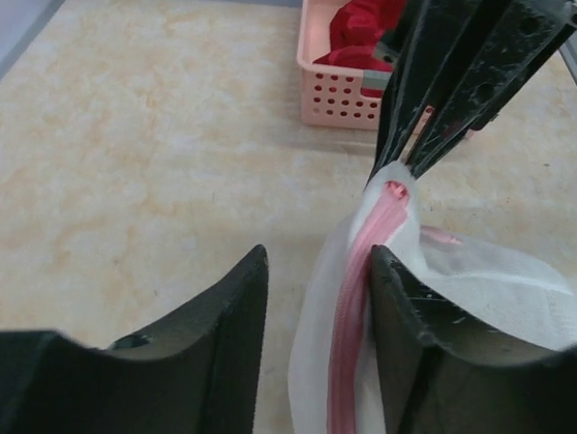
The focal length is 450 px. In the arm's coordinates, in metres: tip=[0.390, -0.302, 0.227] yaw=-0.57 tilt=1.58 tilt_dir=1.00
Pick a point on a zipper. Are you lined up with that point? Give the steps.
Zipper: pixel (387, 217)
Going straight down, the gripper lands at: (314, 423)
Offset right in the picture ~ 0.026 m
Offset up in the picture ~ 0.024 m
Picture right, in the arm's axes = (cos(yaw), sin(yaw)) = (cos(-0.57), sin(-0.57)) = (0.842, -0.540)
Picture up, in the arm's axes = (-sin(yaw), cos(yaw)) = (0.540, 0.842)
Move = offset right * picture right + offset up * picture up = 0.026 * (0.842, -0.540) + 0.024 * (0.540, 0.842) = (0.035, 0.006) m
New position = tip + move = (0.390, -0.302) + (0.035, 0.006) = (0.425, -0.296) m
Length of the move = sqrt(0.035**2 + 0.006**2) = 0.036 m
Lined up (within 0.02 m)? 0.036 >= 0.02, so no
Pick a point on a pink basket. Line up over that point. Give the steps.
Pink basket: pixel (335, 106)
Going straight down, the gripper lands at: (314, 423)
Offset right in the picture ~ 0.018 m
Offset up in the picture ~ 0.296 m
Picture right, in the arm's axes = (cos(yaw), sin(yaw)) = (cos(-0.57), sin(-0.57)) = (0.842, -0.540)
Picture up, in the arm's axes = (-sin(yaw), cos(yaw)) = (0.540, 0.842)
Move = offset right * picture right + offset up * picture up = 0.018 * (0.842, -0.540) + 0.296 * (0.540, 0.842) = (0.175, 0.240) m
New position = tip + move = (0.390, -0.302) + (0.175, 0.240) = (0.565, -0.062) m
Length of the move = sqrt(0.175**2 + 0.240**2) = 0.297 m
Lined up already (within 0.02 m)? 0.297 >= 0.02, so no
